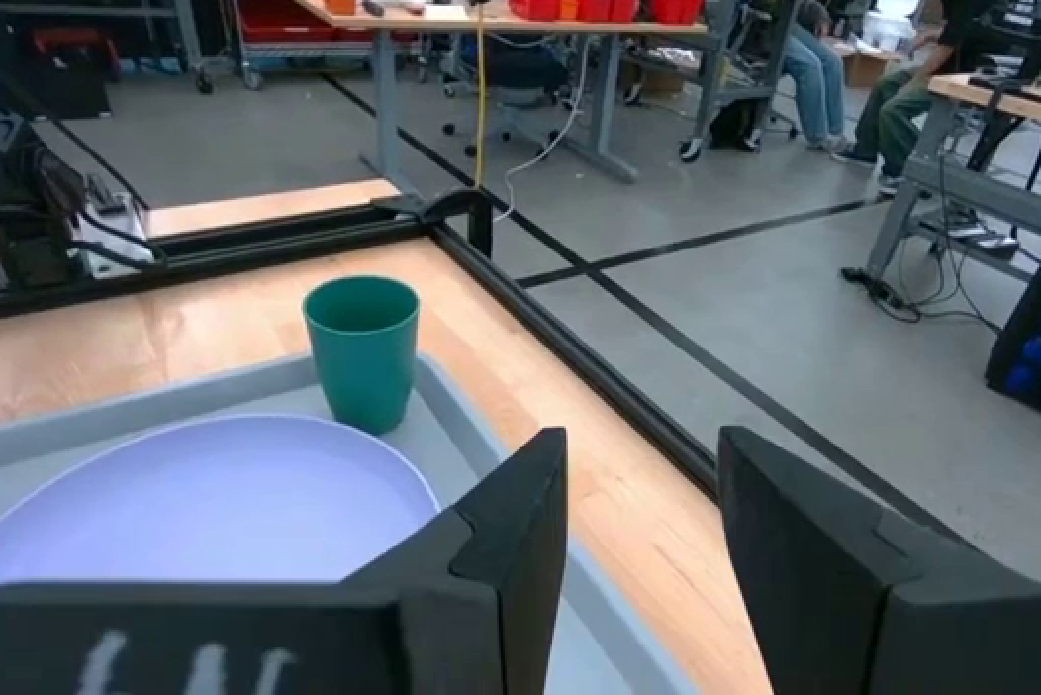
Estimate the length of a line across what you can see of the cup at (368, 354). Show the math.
True size: about 6.8 cm
Endpoints: (313, 354), (414, 354)
Apparent size = 414 - 313 = 101 px
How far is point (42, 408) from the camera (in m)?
0.470
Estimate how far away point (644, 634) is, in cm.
35.2
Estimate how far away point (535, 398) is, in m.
0.541
